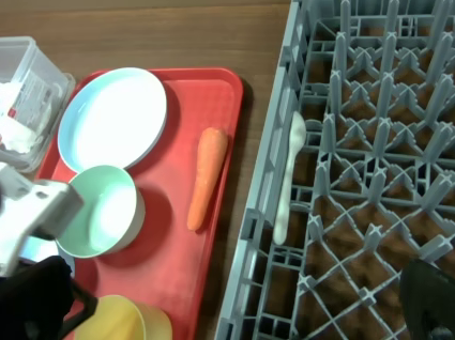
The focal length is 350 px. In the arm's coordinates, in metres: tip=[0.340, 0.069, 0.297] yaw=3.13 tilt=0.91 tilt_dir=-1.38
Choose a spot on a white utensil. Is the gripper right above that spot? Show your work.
White utensil: at (298, 129)
Going straight down, the gripper lands at: (305, 307)
Offset right in the image ~ 0.008 m, ignoring height (the point only appears left of the landing spot because of the viewpoint)
Offset up in the image ~ 0.187 m
Image right, in the arm's axes = (cos(yaw), sin(yaw)) = (cos(3.13), sin(3.13)) = (-1.000, 0.012)
Image up, in the arm's axes = (-sin(yaw), cos(yaw)) = (-0.012, -1.000)
Move = offset right * image right + offset up * image up = 0.008 * (-1.000, 0.012) + 0.187 * (-0.012, -1.000) = (-0.010, -0.187) m
New position = tip + move = (0.340, 0.069) + (-0.010, -0.187) = (0.330, -0.118) m
Length of the move = sqrt((-0.010)**2 + (-0.187)**2) = 0.187 m
Lined up (within 0.02 m)? 0.187 >= 0.02, so no
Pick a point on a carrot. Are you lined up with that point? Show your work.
Carrot: at (212, 147)
Going straight down, the gripper lands at: (305, 307)
Offset right in the image ~ -0.098 m
Offset up in the image ~ 0.181 m
Image right, in the arm's axes = (cos(yaw), sin(yaw)) = (cos(3.13), sin(3.13)) = (-1.000, 0.012)
Image up, in the arm's axes = (-sin(yaw), cos(yaw)) = (-0.012, -1.000)
Move = offset right * image right + offset up * image up = -0.098 * (-1.000, 0.012) + 0.181 * (-0.012, -1.000) = (0.096, -0.182) m
New position = tip + move = (0.340, 0.069) + (0.096, -0.182) = (0.436, -0.113) m
Length of the move = sqrt(0.096**2 + (-0.182)**2) = 0.206 m
Lined up (within 0.02 m)? 0.206 >= 0.02, so no
